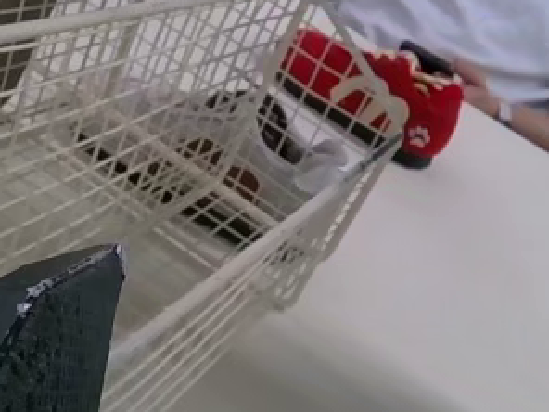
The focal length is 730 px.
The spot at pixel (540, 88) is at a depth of 1052 millimeters.
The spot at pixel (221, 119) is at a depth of 379 millimeters.
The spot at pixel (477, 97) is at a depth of 1002 millimeters.
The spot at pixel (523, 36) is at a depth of 1034 millimeters.
